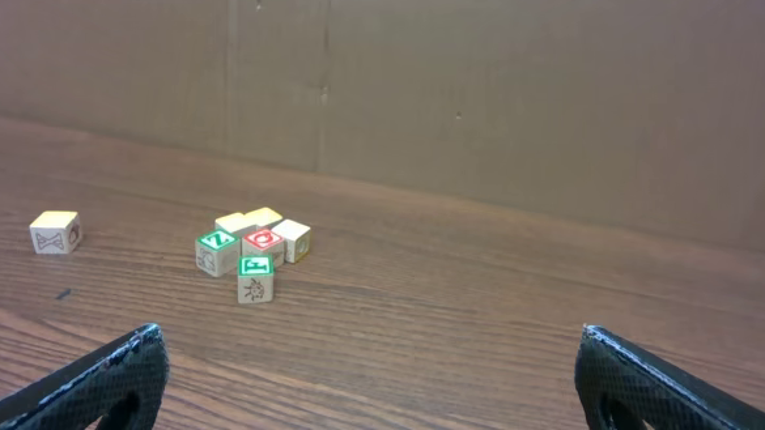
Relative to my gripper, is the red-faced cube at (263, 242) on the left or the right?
left
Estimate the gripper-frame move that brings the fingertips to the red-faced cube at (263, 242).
10.3cm left, 14.2cm down, 27.9cm forward
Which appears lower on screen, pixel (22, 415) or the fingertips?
pixel (22, 415)
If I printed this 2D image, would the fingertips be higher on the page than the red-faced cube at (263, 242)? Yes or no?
no
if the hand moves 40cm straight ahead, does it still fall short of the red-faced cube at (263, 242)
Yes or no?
no
